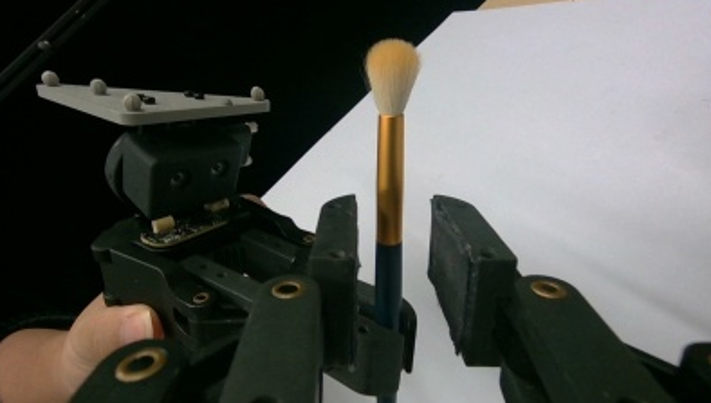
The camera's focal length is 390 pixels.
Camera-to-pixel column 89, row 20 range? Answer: 34.8 inches.
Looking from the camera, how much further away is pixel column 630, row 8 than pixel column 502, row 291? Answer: 9.7 inches.
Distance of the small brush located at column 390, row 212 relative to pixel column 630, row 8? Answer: 14.1 inches.
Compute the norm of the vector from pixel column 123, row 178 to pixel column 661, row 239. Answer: 9.8 inches.
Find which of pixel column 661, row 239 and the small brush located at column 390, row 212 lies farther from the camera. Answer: Pixel column 661, row 239.
